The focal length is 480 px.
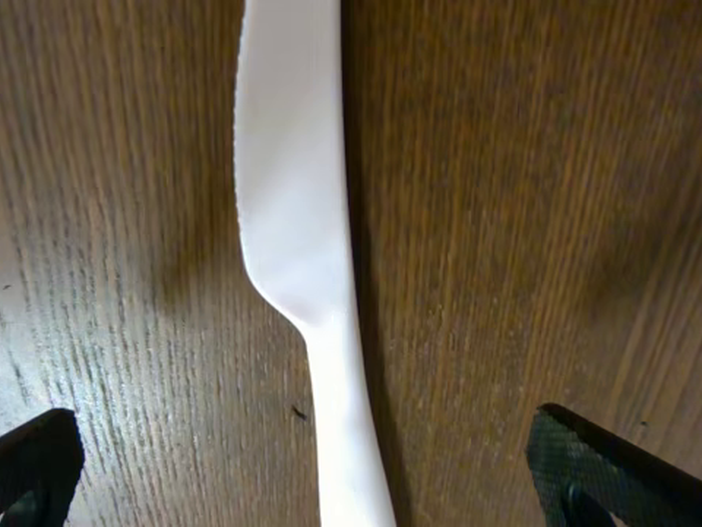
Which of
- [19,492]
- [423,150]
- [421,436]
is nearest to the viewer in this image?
[19,492]

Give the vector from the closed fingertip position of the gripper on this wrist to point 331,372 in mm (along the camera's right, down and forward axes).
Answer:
(5, -8, 18)

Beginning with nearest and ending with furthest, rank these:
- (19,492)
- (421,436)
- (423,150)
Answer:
1. (19,492)
2. (423,150)
3. (421,436)

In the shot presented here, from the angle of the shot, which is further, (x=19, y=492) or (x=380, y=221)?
(x=380, y=221)

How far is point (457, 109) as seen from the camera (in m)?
0.091

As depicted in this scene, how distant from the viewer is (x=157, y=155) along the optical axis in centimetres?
9.0

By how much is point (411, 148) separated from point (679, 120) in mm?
51

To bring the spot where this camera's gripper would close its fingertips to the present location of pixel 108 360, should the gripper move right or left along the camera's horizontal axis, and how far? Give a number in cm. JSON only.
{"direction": "left", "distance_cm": 4.9}

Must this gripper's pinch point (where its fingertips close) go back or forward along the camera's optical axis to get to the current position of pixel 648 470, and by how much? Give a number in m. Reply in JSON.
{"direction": "back", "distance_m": 0.025}

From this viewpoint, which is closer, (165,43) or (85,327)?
(165,43)

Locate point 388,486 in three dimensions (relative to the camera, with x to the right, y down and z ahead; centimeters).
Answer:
(1.0, 6.3, 13.5)

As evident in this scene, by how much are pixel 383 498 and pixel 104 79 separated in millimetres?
124

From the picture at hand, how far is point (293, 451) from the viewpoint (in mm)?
127

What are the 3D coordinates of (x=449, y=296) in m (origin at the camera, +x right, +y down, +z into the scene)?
(0.022, 0.007, 0.109)

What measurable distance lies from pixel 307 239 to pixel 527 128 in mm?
47

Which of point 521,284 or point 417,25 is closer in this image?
point 417,25

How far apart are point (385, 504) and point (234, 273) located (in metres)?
0.082

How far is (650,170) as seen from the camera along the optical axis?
0.325 ft

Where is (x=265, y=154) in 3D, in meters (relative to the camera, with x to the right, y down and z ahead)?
(-0.016, -0.021, 0.089)

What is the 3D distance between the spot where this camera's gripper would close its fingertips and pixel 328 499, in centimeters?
5.0

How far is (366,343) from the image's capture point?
113 millimetres

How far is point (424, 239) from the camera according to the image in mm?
102

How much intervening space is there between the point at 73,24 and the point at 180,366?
2.97 inches

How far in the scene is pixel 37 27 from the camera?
0.079m

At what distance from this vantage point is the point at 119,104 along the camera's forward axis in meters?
0.085

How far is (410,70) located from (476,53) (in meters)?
0.012

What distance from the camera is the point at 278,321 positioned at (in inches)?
4.31
